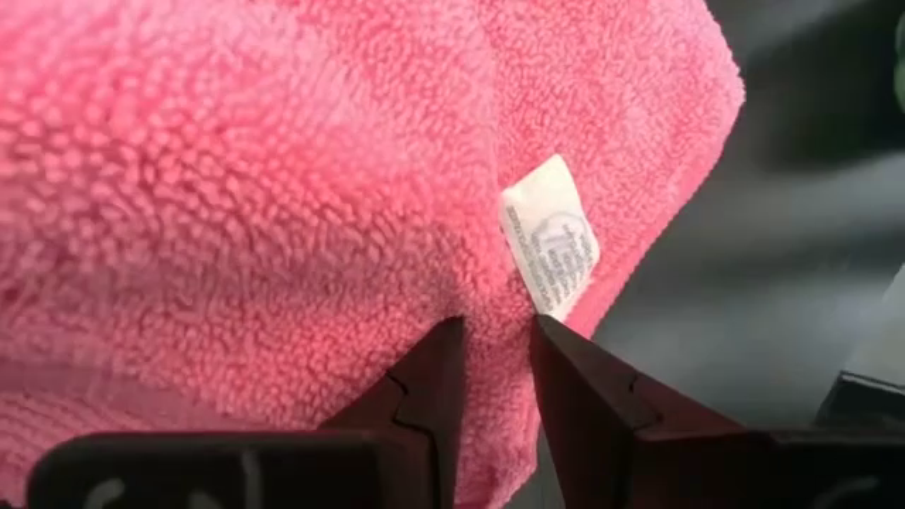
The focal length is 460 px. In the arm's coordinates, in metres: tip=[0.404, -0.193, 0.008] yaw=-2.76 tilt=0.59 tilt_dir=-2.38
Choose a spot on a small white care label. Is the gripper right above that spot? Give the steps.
Small white care label: pixel (550, 235)
Where the gripper would land: (498, 338)
Gap right in the image: about 0.014 m
Gap up in the image: about 0.024 m
Image right, in the arm's axes = (cos(yaw), sin(yaw)) = (cos(-2.76), sin(-2.76)) = (-0.928, -0.372)
Image up, in the arm's axes = (-sin(yaw), cos(yaw)) = (0.372, -0.928)
Move = gap right * image right + gap up * image up = 0.014 * (-0.928, -0.372) + 0.024 * (0.372, -0.928) = (-0.004, -0.027) m
New position = tip + move = (0.404, -0.193) + (-0.004, -0.027) = (0.400, -0.220) m
Distance to move = sqrt((-0.004)^2 + (-0.027)^2) = 0.027 m
Lined up (within 0.02 m)? 0.027 >= 0.02, so no
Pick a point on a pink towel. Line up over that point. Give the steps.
Pink towel: pixel (269, 212)
Where the gripper would land: (498, 338)
Gap right in the image: about -0.050 m
Gap up in the image: about 0.031 m
Image right, in the arm's axes = (cos(yaw), sin(yaw)) = (cos(-2.76), sin(-2.76)) = (-0.928, -0.372)
Image up, in the arm's axes = (-sin(yaw), cos(yaw)) = (0.372, -0.928)
Move = gap right * image right + gap up * image up = -0.050 * (-0.928, -0.372) + 0.031 * (0.372, -0.928) = (0.058, -0.010) m
New position = tip + move = (0.404, -0.193) + (0.058, -0.010) = (0.462, -0.203) m
Distance to move = sqrt(0.058^2 + (-0.010)^2) = 0.059 m
Lined up to begin with (within 0.02 m)? 0.059 >= 0.02, so no
